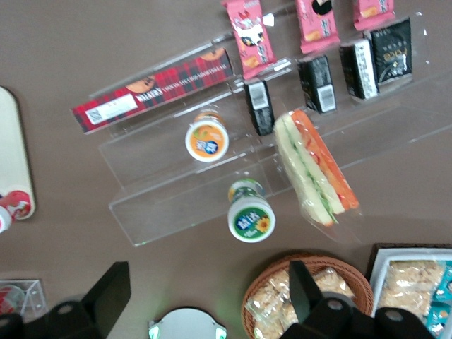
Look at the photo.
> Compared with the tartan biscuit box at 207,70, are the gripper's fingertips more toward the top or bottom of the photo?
bottom
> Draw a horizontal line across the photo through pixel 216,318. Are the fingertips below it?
no
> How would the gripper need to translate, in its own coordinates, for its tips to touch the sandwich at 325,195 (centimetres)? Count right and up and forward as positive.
11.7, 0.5, 15.1
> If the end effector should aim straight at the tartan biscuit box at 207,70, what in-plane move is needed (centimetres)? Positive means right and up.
-2.1, 16.1
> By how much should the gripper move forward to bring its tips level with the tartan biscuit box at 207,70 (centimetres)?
24.1
